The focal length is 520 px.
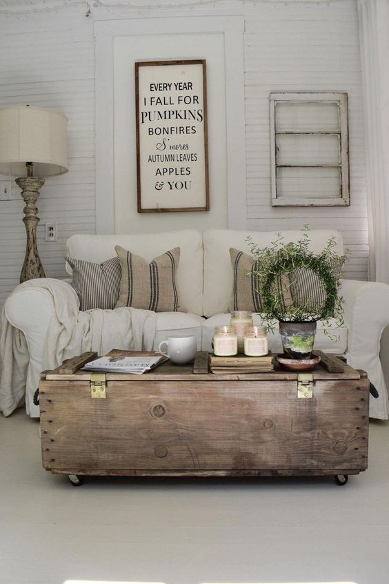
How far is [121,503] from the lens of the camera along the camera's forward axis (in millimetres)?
1722

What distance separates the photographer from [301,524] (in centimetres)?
155

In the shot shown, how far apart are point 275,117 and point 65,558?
3.28 metres

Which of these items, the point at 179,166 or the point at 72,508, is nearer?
the point at 72,508

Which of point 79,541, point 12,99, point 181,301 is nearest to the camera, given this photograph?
point 79,541

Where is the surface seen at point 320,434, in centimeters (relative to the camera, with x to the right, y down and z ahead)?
(43, 48, 178)

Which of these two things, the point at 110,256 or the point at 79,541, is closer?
the point at 79,541

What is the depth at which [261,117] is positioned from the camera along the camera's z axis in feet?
12.6

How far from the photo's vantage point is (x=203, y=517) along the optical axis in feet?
5.27

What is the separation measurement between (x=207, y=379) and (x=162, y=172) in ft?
7.80

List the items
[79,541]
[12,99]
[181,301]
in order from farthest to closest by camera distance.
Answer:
[12,99] > [181,301] > [79,541]

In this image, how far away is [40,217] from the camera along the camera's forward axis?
3936 millimetres

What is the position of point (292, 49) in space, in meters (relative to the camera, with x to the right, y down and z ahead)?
(0.72, -1.78, 3.82)

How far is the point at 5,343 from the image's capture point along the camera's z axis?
2.84 meters

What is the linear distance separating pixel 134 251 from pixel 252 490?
1.88 m

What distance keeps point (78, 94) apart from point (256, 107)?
132cm

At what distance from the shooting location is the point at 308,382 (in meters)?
1.76

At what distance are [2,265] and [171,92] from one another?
1815 mm

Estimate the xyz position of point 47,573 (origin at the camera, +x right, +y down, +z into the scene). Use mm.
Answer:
(-368, 704, 1303)

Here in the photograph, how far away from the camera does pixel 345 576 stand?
4.17 feet

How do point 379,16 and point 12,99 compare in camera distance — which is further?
point 12,99

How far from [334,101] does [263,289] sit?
2485 mm

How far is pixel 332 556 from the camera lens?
1.36m
